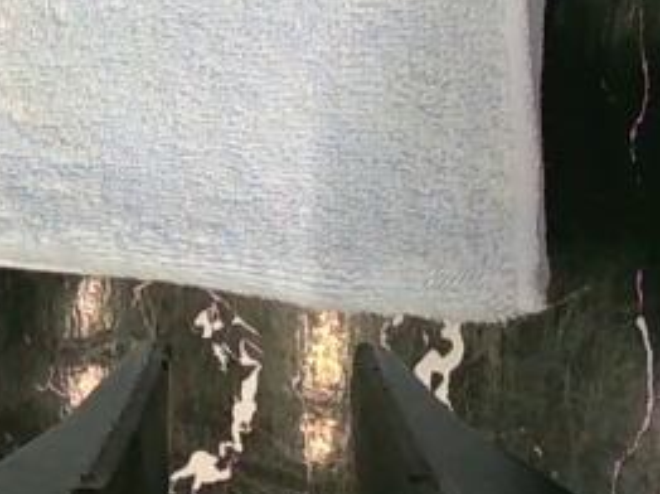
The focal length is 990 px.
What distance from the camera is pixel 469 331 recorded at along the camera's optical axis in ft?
0.73

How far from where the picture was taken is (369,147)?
0.20 meters

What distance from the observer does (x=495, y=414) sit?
22.4cm

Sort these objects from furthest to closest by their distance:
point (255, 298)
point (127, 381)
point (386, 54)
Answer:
point (255, 298) → point (386, 54) → point (127, 381)

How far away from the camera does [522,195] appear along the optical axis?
0.625 feet

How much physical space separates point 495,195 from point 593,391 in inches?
2.07

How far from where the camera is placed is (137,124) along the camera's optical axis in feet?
0.73

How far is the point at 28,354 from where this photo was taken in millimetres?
274

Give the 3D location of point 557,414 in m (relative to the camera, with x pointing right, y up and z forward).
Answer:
(0.050, -0.037, 0.219)

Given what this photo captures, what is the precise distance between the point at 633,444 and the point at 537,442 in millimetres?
20

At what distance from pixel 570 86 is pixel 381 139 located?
0.04 m

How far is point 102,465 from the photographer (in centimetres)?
9.6

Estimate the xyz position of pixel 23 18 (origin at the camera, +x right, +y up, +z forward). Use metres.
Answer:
(-0.072, 0.054, 0.228)

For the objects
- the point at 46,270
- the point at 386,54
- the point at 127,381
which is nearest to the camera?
the point at 127,381

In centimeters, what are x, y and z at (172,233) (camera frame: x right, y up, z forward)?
(-3.6, 0.3, 22.5)

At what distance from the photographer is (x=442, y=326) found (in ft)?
0.74

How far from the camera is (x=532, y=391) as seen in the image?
220 mm

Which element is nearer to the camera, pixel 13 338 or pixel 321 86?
pixel 321 86

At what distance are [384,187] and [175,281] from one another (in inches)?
2.29

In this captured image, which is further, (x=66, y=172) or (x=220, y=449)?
(x=220, y=449)

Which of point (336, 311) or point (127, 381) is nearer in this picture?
point (127, 381)

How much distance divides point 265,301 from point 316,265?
0.109 feet

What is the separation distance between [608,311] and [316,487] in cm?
8.6
